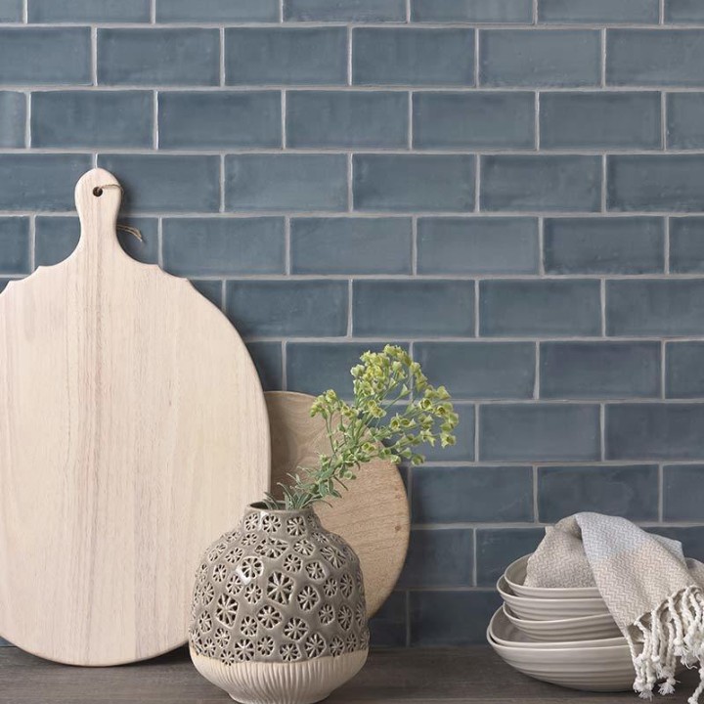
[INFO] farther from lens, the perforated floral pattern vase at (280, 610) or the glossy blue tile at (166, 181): glossy blue tile
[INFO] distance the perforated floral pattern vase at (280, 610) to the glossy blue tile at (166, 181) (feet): 1.8
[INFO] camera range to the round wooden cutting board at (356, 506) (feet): 5.3
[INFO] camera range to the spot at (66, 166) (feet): 5.4
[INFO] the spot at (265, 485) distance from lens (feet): 5.2
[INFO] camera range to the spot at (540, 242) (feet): 5.4
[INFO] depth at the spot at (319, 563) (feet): 4.6
